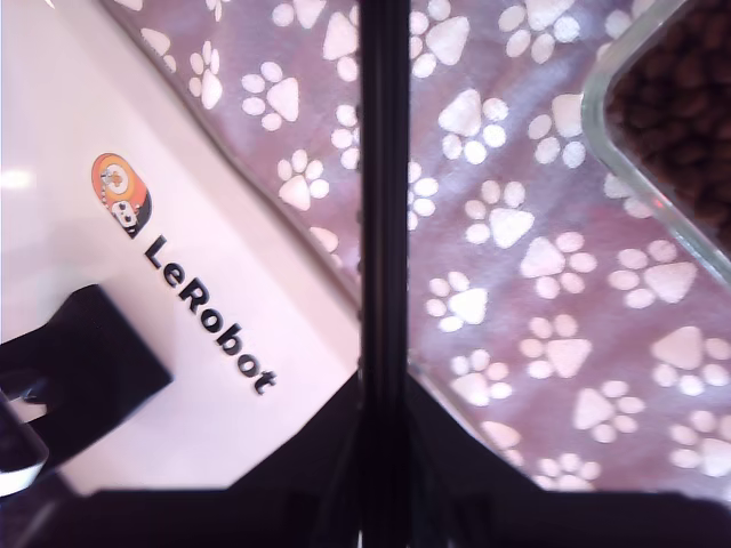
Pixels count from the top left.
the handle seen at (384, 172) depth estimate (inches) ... 4
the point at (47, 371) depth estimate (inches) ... 12
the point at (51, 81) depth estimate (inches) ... 12
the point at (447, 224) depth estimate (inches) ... 10
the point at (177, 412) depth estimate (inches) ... 13
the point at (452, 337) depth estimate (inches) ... 11
